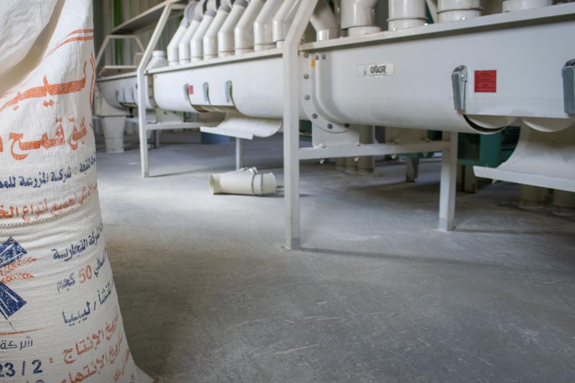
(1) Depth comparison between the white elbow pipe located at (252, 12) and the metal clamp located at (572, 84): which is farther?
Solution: Comparing the white elbow pipe located at (252, 12) with the metal clamp located at (572, 84), the object at greater depth is the white elbow pipe.
